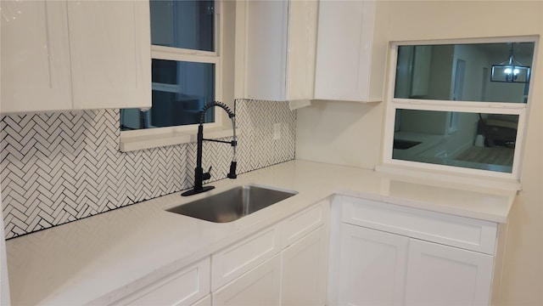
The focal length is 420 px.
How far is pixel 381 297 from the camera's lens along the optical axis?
2.35 metres

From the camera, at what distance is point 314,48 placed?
2.65 m

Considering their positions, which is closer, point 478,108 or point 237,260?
point 237,260

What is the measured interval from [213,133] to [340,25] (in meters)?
1.01

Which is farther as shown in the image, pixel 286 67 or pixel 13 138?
pixel 286 67

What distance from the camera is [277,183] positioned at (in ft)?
8.00

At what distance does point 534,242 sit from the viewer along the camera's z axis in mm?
2365

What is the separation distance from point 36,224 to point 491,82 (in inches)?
96.8

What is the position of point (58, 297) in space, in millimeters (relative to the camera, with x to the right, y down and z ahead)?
(-572, 388, 1139)

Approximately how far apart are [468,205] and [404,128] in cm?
88

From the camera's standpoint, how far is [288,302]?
2090mm

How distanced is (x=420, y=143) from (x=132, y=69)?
2.00 metres

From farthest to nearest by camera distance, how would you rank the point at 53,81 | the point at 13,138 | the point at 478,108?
the point at 478,108 → the point at 13,138 → the point at 53,81

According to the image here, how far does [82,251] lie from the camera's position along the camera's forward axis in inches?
56.6

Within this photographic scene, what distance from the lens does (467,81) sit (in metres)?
2.59

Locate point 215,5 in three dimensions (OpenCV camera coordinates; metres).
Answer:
(-0.33, -0.86, 2.49)

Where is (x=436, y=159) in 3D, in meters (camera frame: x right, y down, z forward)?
(1.07, 0.04, 2.74)

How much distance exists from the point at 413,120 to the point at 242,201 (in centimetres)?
128

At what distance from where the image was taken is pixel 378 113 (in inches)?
112

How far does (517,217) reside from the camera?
2402 millimetres

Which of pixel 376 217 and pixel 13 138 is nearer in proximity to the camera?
pixel 13 138

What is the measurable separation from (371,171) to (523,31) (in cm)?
119

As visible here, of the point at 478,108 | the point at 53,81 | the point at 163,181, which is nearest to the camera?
the point at 53,81
